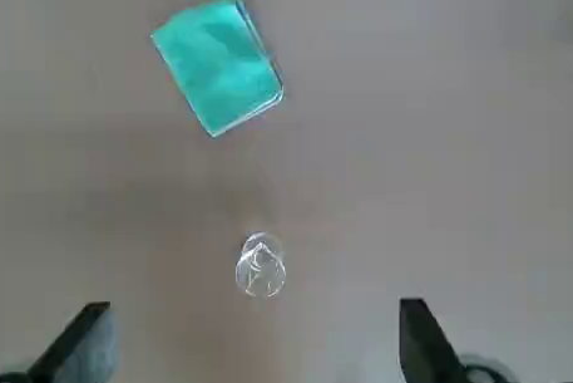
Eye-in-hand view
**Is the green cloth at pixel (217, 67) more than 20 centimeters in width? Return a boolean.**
False

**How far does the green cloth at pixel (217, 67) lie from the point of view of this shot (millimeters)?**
Around 590 millimeters

